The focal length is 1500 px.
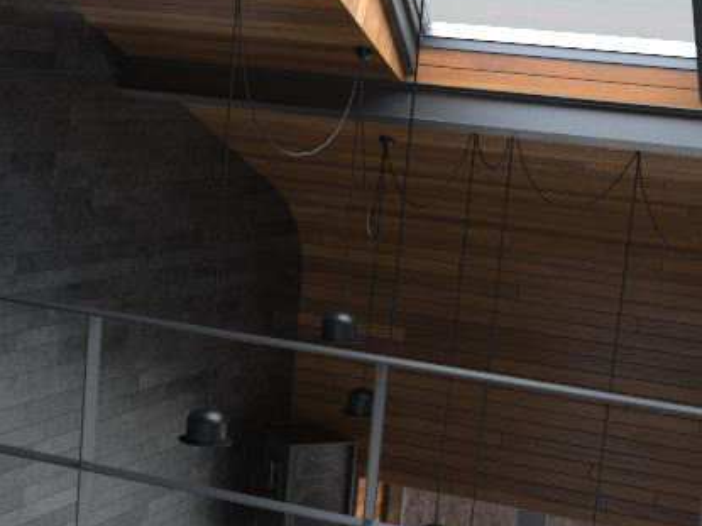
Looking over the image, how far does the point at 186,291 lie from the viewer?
7.92 meters

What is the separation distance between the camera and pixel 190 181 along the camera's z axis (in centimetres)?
781

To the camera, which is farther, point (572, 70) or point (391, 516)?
point (391, 516)

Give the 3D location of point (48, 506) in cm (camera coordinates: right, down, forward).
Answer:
(-141, 113, 694)

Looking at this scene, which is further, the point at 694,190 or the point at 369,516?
the point at 694,190

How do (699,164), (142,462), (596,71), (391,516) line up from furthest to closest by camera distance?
(391,516) > (142,462) > (699,164) > (596,71)

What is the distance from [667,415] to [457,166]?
2048 mm

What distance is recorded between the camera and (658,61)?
20.4ft

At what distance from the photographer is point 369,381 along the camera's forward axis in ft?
30.0

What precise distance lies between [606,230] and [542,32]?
6.23 feet

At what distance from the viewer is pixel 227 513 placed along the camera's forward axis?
872cm

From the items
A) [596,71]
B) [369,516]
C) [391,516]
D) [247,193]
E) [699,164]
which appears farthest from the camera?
[391,516]

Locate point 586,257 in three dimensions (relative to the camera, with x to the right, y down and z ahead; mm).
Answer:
(1315, -27, 8381)

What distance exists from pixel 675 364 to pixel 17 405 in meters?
3.76

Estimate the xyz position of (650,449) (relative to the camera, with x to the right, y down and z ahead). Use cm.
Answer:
(171, 106, 850)

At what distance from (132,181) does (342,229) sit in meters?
1.97

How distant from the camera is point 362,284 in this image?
9108 mm

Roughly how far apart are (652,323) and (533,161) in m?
1.70

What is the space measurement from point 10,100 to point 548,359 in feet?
12.2

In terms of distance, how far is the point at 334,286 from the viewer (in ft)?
30.1

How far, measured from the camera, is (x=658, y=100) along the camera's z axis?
6173mm

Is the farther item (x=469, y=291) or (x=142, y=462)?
(x=469, y=291)

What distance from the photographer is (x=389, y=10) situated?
20.6ft
